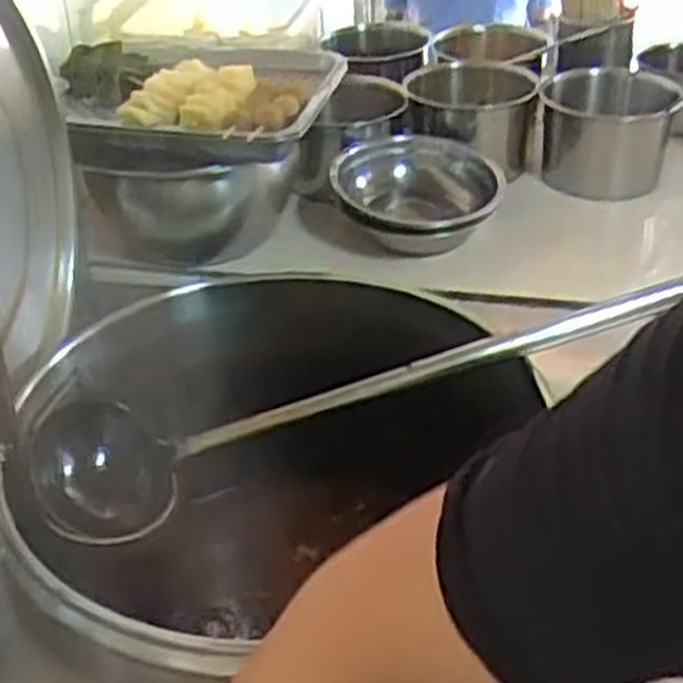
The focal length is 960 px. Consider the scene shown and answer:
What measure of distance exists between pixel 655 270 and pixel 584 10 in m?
0.430

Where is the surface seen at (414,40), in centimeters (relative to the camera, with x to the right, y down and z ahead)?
(12.2, -50.3, 160.0)

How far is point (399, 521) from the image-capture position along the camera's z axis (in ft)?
1.381

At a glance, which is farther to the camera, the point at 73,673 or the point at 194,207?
the point at 194,207

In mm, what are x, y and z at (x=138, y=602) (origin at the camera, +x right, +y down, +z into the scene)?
(-216, 276, 1023)

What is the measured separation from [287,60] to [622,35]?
575mm

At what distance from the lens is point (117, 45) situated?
1.175 metres

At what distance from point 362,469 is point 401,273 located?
0.797 ft

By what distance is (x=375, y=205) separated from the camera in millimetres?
1278

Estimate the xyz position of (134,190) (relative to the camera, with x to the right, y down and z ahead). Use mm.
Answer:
(-228, -166, 1043)

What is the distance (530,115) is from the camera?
1.350 meters

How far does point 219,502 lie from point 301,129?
43.4cm

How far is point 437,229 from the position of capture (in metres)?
1.135

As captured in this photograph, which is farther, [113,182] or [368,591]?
[113,182]

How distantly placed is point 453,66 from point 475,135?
22.5cm

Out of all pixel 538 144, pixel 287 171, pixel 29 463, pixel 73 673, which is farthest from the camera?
pixel 538 144

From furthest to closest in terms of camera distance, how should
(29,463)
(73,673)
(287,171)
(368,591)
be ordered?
(287,171), (29,463), (73,673), (368,591)

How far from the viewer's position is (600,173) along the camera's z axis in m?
1.322

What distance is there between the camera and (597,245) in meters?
1.292

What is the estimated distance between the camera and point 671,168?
135.0 cm

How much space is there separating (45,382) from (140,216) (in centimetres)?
29.3

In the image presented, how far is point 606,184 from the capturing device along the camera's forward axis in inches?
51.96

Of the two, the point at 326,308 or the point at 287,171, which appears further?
the point at 287,171
